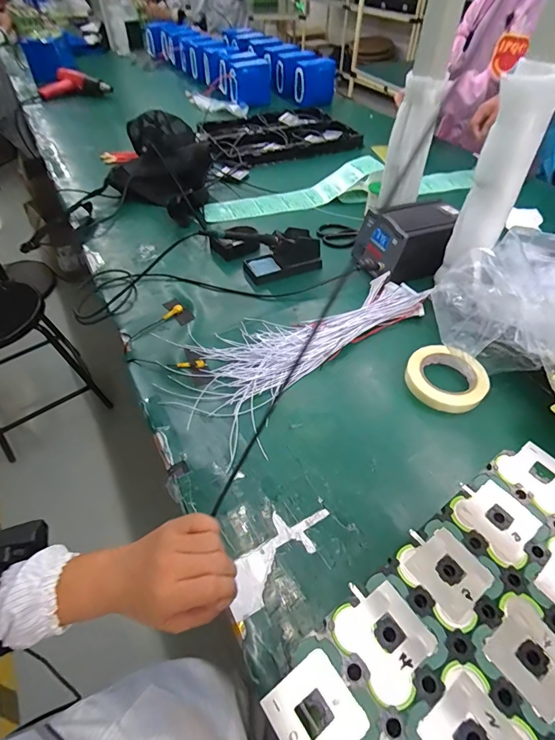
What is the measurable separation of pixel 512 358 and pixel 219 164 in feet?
2.856

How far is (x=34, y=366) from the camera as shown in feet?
4.683

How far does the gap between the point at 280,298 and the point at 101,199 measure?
22.80 inches

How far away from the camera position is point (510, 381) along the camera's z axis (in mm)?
597

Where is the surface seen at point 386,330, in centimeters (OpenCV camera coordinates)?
(18.8, -6.8, 68.8)

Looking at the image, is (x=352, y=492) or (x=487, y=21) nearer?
(x=352, y=492)

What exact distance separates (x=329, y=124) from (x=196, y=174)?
578mm

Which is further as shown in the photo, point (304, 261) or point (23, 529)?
point (304, 261)

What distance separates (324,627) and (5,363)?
1.490 meters

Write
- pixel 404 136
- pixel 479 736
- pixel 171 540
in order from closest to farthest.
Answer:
pixel 479 736 → pixel 171 540 → pixel 404 136

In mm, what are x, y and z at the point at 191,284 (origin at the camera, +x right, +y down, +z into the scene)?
(-166, -164, 768)

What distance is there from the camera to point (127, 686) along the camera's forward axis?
50.3 cm

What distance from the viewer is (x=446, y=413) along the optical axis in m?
0.586

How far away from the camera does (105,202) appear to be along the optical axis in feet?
3.269

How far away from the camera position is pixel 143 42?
2.056 m

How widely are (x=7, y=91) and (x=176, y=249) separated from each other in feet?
5.977

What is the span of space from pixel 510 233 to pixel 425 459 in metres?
0.409

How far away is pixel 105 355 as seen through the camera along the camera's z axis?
157.8 cm

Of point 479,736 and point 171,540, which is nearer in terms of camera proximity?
point 479,736

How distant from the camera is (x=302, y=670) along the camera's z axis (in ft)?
0.866

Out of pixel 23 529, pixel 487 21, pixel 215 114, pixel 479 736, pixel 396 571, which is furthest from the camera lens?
pixel 215 114

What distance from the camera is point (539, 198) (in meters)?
1.056

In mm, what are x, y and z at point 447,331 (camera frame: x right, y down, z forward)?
(262, -60, 617)
